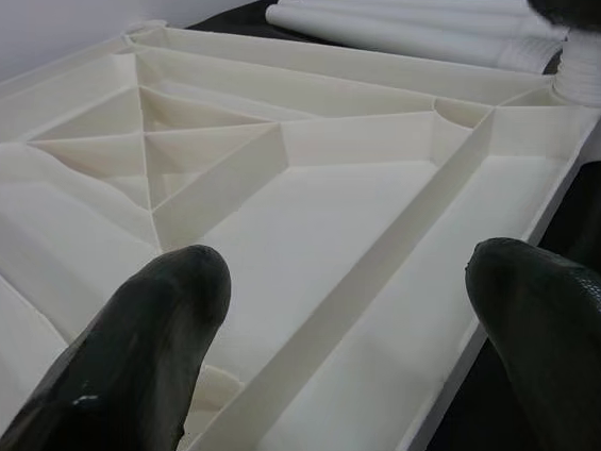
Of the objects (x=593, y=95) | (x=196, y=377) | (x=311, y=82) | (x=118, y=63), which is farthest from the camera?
(x=118, y=63)

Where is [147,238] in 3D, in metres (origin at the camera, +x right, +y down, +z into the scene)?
(-0.080, 0.007, 0.226)

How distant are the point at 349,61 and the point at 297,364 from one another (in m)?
0.262

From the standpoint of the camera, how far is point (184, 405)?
78 millimetres

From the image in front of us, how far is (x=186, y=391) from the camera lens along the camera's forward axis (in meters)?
0.078

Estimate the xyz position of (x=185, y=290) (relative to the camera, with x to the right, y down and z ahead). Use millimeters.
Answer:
(-21, 12, 79)

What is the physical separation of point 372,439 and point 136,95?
331mm

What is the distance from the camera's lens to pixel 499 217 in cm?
20.8

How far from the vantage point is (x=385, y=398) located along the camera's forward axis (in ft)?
0.478

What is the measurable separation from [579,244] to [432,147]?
96mm

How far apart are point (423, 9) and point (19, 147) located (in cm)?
36.6

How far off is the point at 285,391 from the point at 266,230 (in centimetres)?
10.7

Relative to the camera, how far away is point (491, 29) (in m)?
0.350

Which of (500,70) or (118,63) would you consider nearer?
(500,70)

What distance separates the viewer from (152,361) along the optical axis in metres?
0.063

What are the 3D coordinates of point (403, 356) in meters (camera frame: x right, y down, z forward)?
(0.038, 0.049, 0.156)

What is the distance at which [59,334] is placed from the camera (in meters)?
0.184

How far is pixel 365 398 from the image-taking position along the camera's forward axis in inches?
5.78

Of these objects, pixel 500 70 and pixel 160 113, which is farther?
pixel 160 113

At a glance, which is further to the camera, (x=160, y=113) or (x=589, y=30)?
(x=160, y=113)

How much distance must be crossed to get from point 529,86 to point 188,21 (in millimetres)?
448

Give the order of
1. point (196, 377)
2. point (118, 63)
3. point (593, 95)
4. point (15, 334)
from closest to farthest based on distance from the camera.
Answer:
point (196, 377), point (15, 334), point (593, 95), point (118, 63)

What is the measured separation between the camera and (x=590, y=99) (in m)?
0.230
